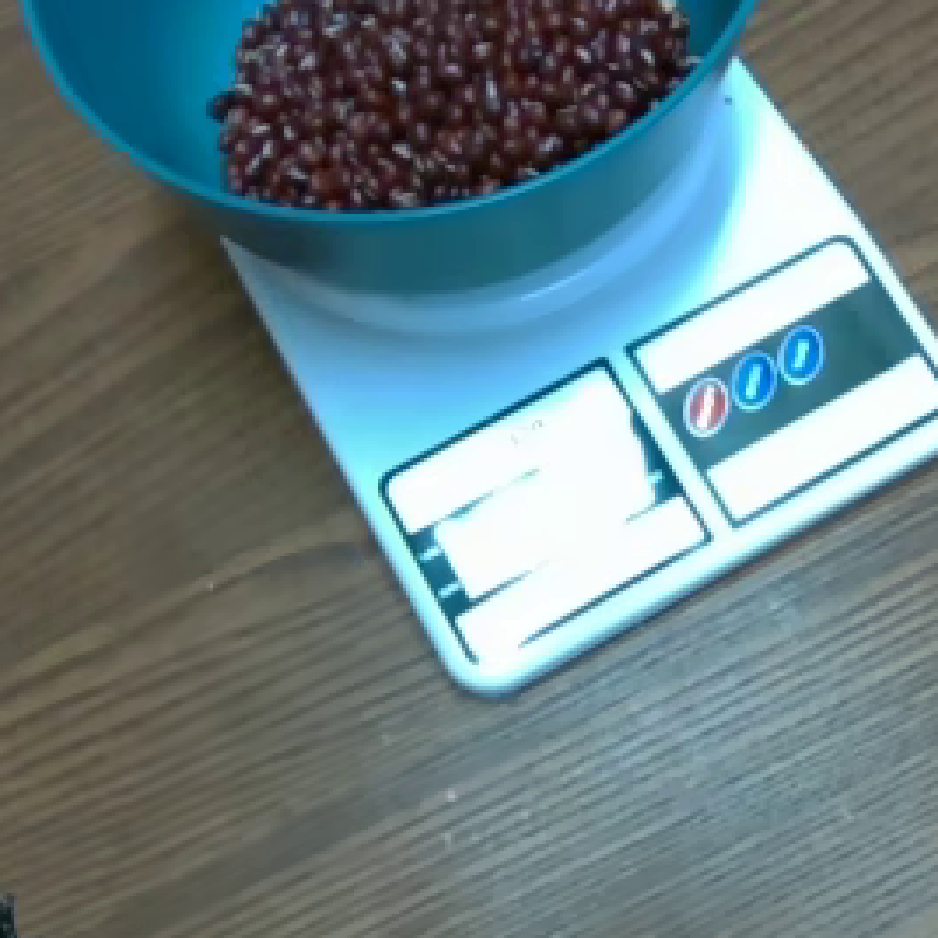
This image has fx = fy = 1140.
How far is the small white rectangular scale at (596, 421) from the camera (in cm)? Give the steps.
Real size ≈ 15.1 cm
Edges: (346, 481), (850, 214)
Apparent size = √((850 − 346)² + (481 − 214)²) = 570 px
Depth = focal length × real size ÷ apparent size = 1140 × 15.1 ÷ 570 = 30.2 cm
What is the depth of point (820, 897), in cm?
27.3
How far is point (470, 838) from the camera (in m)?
0.283
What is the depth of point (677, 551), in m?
0.286
